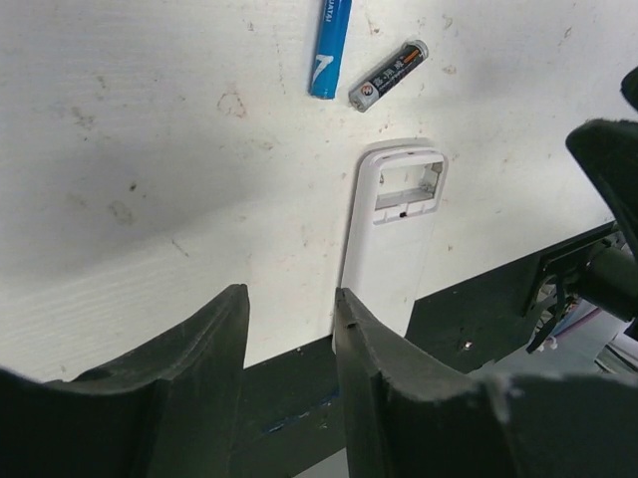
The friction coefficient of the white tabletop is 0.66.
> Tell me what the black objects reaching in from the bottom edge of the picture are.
They are the fingers of a gripper.
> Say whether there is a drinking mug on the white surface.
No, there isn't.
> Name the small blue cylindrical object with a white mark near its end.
It is a battery.
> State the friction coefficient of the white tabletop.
The friction coefficient of the white tabletop is 0.66.
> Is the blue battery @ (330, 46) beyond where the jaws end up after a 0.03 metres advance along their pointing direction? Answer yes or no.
yes
